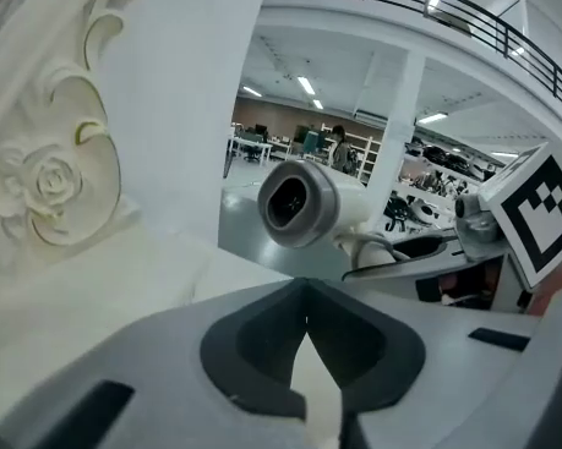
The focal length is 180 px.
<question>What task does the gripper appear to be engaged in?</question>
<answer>Handling a hair dryer</answer>
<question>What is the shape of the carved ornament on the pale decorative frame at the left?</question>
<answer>A rose-like flower</answer>
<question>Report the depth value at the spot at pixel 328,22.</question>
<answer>Estimated at 1.3 m.</answer>
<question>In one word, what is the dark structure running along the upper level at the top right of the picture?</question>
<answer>Railing</answer>
